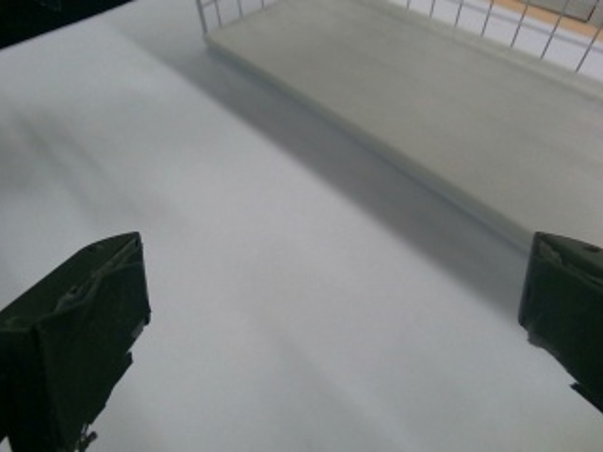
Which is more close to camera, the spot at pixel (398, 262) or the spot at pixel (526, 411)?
spot at pixel (526, 411)

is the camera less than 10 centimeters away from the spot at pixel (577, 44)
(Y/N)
N.

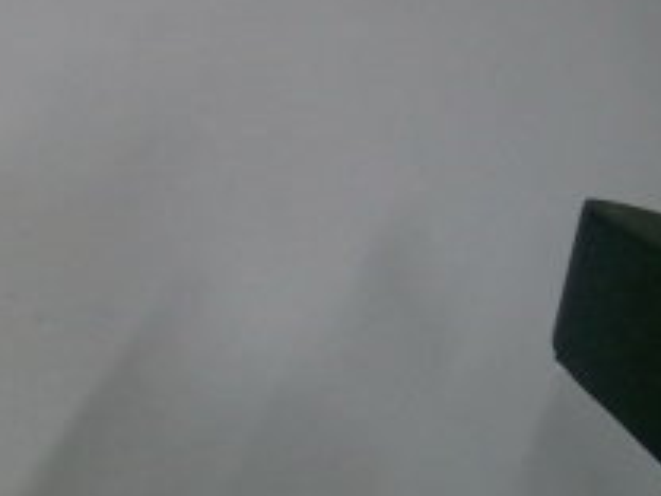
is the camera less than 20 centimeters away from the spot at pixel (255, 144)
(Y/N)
Y.

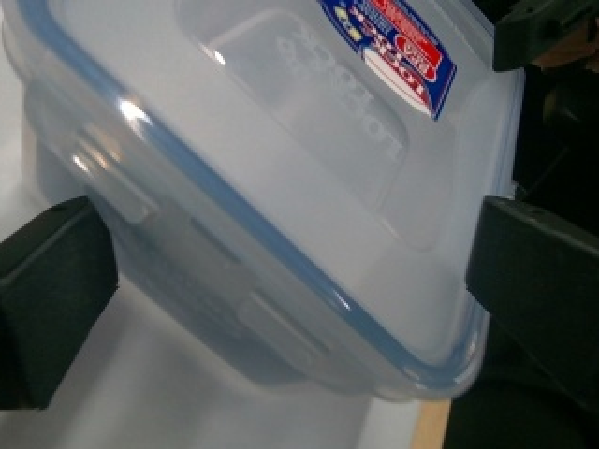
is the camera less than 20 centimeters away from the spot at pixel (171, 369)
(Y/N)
Y.

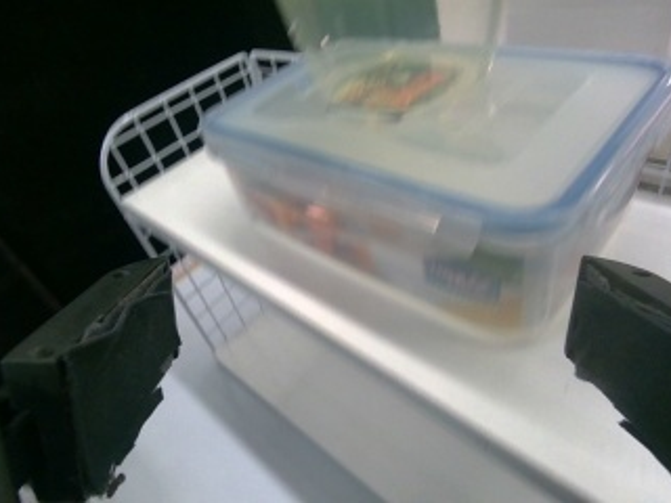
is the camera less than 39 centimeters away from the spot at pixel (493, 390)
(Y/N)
Y.

